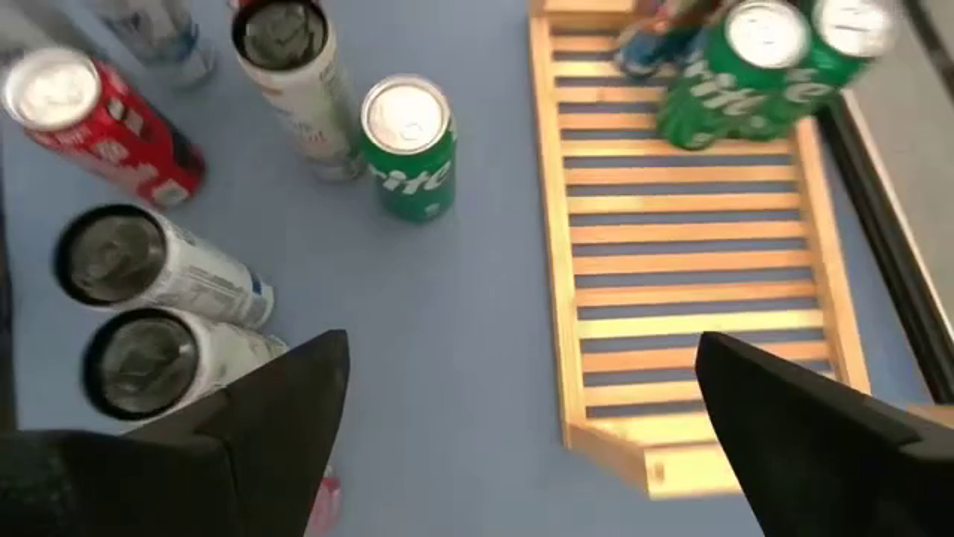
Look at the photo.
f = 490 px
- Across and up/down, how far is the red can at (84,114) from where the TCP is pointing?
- Left: 25.2 cm / up: 4.3 cm.
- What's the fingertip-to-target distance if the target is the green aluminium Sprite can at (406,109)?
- 24.2 cm.
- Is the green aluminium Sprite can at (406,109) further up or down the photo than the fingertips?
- Up.
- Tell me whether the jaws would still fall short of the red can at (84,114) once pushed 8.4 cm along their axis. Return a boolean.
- True
